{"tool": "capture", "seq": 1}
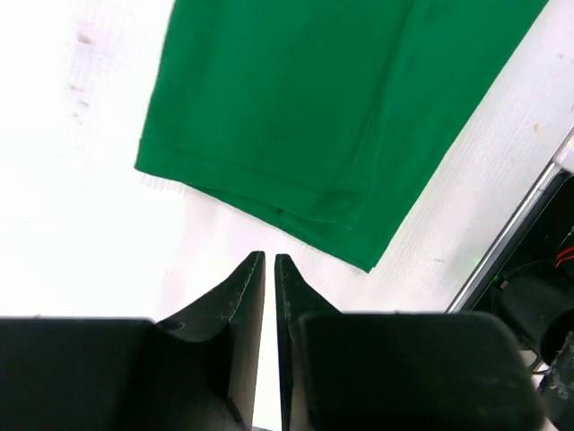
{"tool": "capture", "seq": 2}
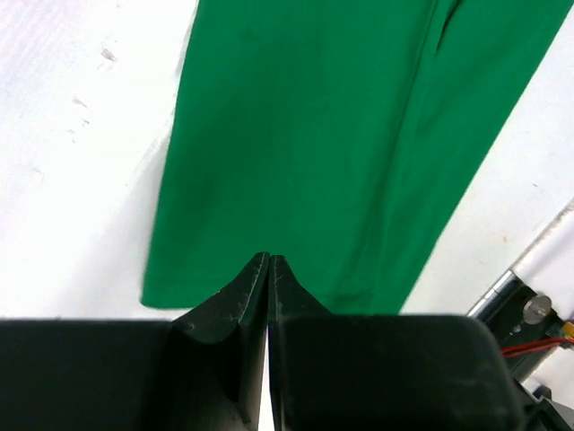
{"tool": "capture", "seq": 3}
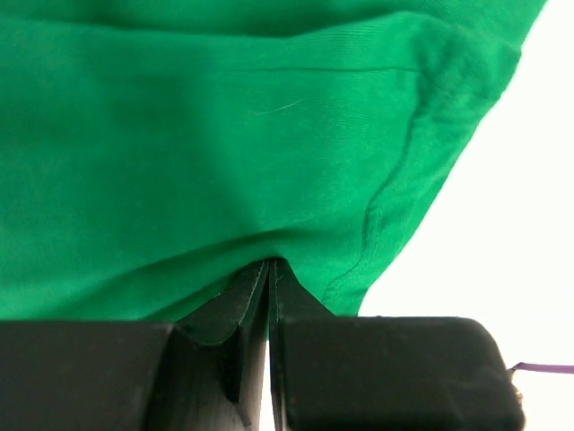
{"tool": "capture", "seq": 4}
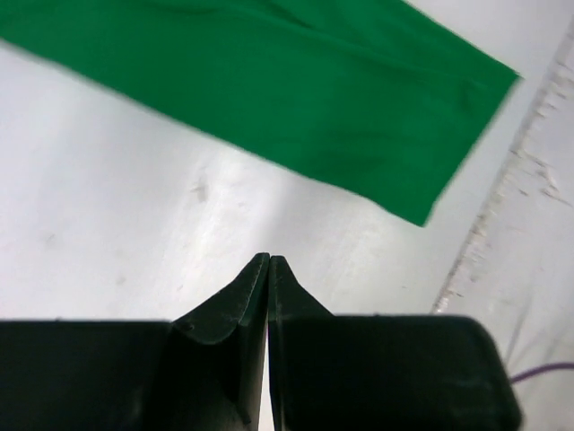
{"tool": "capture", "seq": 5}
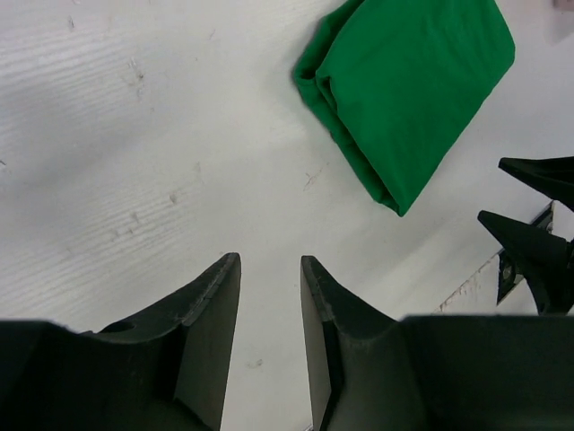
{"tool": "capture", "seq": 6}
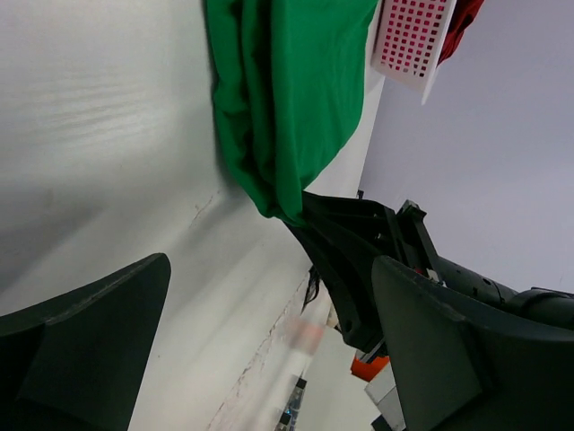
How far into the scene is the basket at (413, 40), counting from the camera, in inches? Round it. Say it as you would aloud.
twenty-one inches
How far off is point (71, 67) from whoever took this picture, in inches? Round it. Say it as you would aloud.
five inches
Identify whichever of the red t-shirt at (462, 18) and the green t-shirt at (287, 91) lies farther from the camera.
the red t-shirt
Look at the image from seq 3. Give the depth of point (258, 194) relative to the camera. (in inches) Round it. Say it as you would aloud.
five inches
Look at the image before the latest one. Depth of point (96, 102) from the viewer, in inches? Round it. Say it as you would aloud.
eight inches
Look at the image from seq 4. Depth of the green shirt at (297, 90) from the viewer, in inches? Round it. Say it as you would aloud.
fourteen inches
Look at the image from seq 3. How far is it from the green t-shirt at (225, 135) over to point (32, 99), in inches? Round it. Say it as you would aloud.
two inches
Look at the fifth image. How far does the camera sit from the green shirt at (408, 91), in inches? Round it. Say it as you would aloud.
thirteen inches
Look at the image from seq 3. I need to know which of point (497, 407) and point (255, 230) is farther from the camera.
point (255, 230)
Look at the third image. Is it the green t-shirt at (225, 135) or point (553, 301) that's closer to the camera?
the green t-shirt at (225, 135)
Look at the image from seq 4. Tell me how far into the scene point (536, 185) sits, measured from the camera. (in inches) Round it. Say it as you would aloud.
fifteen inches
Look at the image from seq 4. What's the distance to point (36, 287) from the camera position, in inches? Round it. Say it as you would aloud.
fifteen inches
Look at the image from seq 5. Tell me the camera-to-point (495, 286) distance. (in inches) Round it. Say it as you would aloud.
twenty-five inches
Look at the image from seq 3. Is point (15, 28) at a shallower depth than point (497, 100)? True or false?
true
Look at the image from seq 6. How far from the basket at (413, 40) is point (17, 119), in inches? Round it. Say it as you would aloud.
twenty-two inches
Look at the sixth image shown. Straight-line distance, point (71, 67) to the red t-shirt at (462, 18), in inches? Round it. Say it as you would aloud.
twenty-three inches
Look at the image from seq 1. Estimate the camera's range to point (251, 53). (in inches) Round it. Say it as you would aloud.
eight inches
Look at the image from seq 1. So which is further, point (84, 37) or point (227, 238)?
point (227, 238)
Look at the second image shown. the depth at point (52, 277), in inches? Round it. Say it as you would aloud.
nine inches
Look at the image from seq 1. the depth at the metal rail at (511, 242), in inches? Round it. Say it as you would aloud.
eleven inches
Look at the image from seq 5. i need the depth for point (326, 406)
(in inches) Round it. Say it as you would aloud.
three inches
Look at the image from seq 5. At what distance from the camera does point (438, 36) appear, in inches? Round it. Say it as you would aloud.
thirteen inches
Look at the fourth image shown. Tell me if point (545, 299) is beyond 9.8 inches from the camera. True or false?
true
